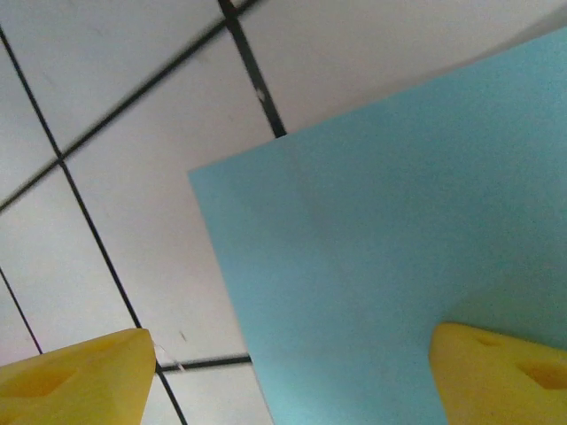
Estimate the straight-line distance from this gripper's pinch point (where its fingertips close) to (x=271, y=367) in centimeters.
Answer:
3.4

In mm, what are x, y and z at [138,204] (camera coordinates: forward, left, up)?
(131, 54, 5)

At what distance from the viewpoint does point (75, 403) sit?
62 millimetres

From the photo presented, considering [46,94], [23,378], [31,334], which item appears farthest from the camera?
[31,334]

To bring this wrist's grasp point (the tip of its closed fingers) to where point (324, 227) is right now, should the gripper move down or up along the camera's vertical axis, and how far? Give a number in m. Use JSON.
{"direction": "up", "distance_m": 0.031}

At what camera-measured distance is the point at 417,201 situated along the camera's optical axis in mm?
85

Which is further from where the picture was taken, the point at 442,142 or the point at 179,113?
the point at 179,113

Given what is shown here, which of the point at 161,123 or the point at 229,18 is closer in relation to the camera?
the point at 229,18

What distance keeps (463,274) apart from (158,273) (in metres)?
0.106

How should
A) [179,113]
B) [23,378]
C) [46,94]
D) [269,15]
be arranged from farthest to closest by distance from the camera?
[46,94]
[179,113]
[269,15]
[23,378]

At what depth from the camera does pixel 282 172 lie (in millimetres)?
100

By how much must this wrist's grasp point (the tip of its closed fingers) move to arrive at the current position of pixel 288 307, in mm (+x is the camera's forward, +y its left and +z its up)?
(19, 0, 5)

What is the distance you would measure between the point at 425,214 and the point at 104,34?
11.8cm

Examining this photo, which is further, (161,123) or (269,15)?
(161,123)

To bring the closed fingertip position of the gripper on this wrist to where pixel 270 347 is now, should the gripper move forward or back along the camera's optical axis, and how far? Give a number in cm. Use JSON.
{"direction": "forward", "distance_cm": 2.6}

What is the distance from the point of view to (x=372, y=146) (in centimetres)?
8.7

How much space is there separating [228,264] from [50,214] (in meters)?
0.100

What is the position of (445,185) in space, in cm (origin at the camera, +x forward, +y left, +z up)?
(8.2, -3.8, 0.7)

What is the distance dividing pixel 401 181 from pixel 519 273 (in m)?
0.034

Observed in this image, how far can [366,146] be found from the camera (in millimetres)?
88

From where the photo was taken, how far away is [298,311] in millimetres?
110

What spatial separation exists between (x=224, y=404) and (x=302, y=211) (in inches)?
3.52

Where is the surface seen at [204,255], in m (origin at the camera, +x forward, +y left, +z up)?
(0.123, 0.028, -0.014)

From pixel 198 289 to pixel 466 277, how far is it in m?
0.088

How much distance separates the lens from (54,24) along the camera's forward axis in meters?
0.127

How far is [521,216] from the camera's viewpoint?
76mm

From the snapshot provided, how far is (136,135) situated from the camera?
122 millimetres
